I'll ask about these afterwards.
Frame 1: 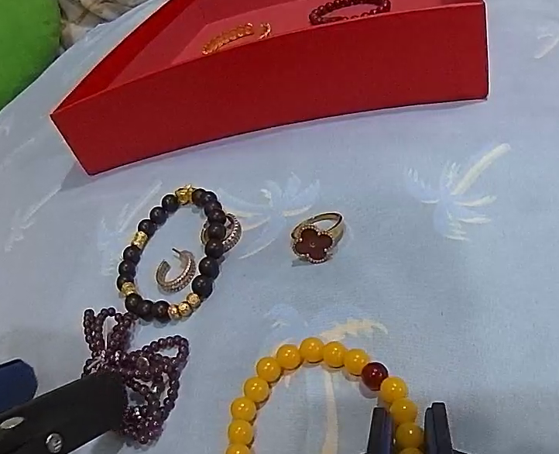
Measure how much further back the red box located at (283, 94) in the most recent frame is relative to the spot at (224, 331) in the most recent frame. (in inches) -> It's 2.5 inches farther away.
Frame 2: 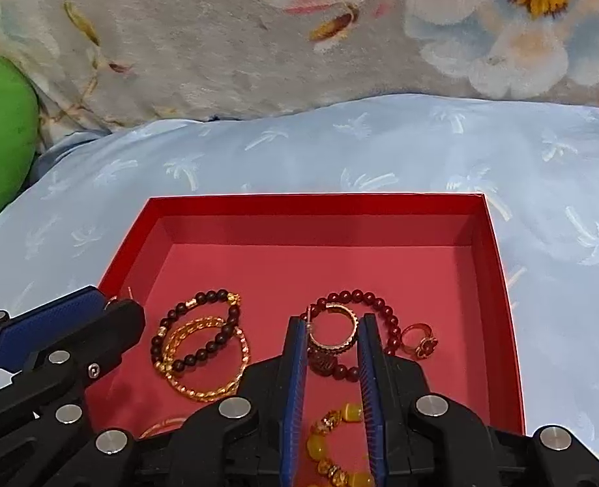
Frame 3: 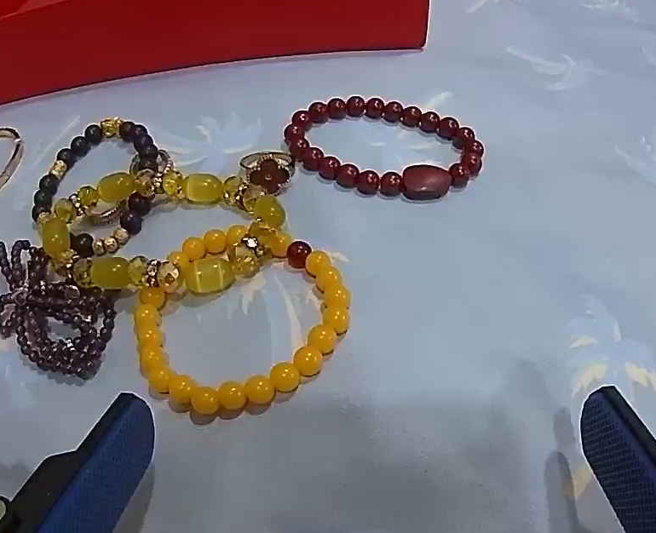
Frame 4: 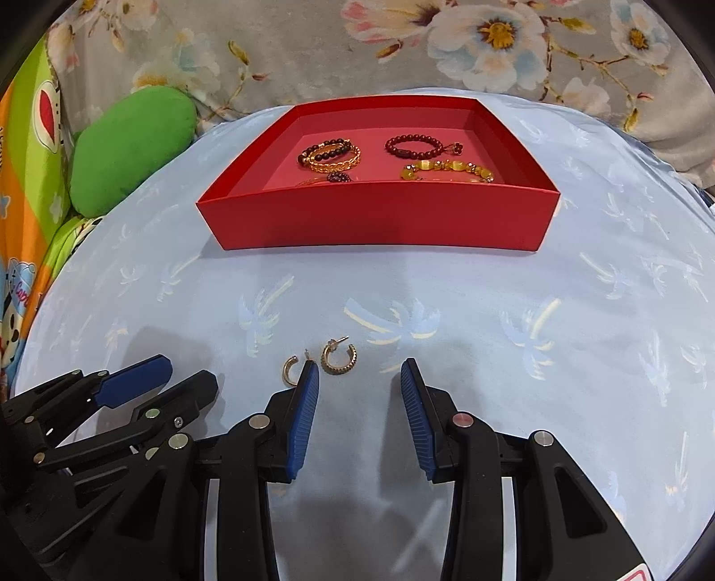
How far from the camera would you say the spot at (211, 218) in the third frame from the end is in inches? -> The spot at (211, 218) in the third frame from the end sits about 11.5 inches away.
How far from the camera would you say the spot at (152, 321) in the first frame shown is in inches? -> Estimated at 7.1 inches.
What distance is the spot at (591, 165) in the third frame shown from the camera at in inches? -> Estimated at 7.0 inches.
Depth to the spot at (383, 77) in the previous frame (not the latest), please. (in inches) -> I'd say 8.6 inches.
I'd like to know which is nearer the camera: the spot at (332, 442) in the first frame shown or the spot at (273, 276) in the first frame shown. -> The spot at (332, 442) in the first frame shown is nearer.
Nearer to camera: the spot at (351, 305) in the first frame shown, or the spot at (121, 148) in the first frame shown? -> The spot at (351, 305) in the first frame shown, by the look of it.
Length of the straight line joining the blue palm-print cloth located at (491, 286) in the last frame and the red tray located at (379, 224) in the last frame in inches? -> Just about 3.0 inches.
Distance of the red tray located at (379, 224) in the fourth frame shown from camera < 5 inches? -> No.
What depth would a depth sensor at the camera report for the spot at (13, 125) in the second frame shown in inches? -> About 17.2 inches from the camera.
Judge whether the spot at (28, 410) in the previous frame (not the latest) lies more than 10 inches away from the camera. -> No.
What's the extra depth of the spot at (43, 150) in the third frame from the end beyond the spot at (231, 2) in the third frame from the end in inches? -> The spot at (43, 150) in the third frame from the end sits 7.9 inches further back.
